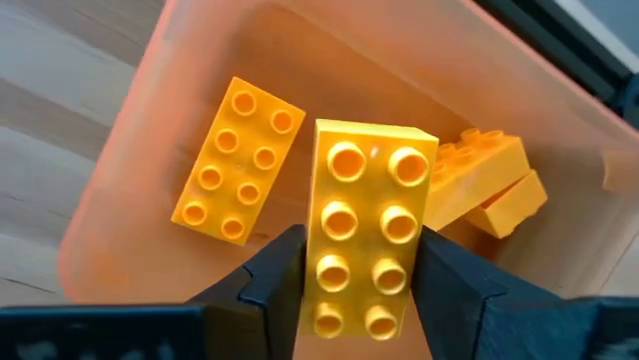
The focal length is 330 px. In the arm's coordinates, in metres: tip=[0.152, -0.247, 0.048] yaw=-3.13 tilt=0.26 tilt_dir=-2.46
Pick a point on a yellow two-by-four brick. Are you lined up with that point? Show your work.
Yellow two-by-four brick: pixel (368, 214)
Where the gripper would land: (356, 235)
Offset right in the picture: about -0.004 m
Offset up in the picture: about 0.014 m
Picture right, in the arm's axes = (cos(yaw), sin(yaw)) = (cos(-3.13), sin(-3.13)) = (-1.000, -0.012)
Picture up, in the arm's axes = (-sin(yaw), cos(yaw)) = (0.012, -1.000)
Move = offset right * picture right + offset up * picture up = -0.004 * (-1.000, -0.012) + 0.014 * (0.012, -1.000) = (0.004, -0.014) m
New position = tip + move = (0.152, -0.247) + (0.004, -0.014) = (0.156, -0.261) m
Length of the move = sqrt(0.004^2 + (-0.014)^2) = 0.015 m
Lined up (within 0.02 m)? 0.015 < 0.02, so yes
